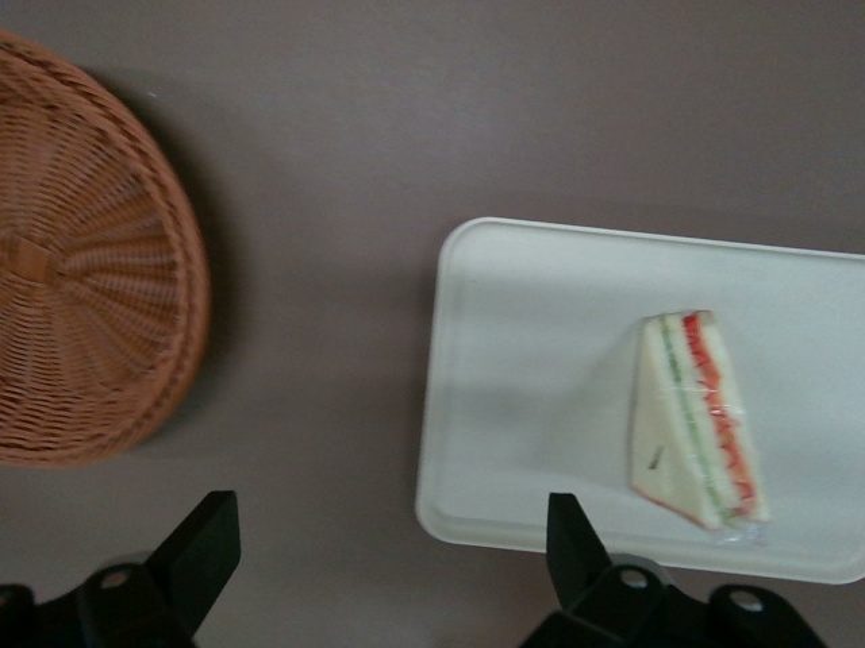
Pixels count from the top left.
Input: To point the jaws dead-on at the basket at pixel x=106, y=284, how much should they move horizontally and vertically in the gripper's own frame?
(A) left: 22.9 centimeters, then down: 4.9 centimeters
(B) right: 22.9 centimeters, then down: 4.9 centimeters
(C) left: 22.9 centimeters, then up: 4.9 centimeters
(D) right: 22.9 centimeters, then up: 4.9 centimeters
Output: (C) left: 22.9 centimeters, then up: 4.9 centimeters
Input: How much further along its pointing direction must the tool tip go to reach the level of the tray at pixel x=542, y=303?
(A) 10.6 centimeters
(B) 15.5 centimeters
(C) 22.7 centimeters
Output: (C) 22.7 centimeters
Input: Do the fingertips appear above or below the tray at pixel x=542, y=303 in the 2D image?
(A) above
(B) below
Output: (B) below
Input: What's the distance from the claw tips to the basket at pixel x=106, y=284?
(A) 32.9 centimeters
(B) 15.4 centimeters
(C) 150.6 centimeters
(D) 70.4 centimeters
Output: (A) 32.9 centimeters
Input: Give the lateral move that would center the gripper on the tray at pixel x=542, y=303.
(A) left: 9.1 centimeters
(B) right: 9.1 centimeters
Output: (B) right: 9.1 centimeters
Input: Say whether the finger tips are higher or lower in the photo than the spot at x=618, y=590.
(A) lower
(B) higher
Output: (B) higher
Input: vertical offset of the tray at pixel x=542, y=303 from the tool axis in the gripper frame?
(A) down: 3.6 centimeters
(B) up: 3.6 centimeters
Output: (B) up: 3.6 centimeters
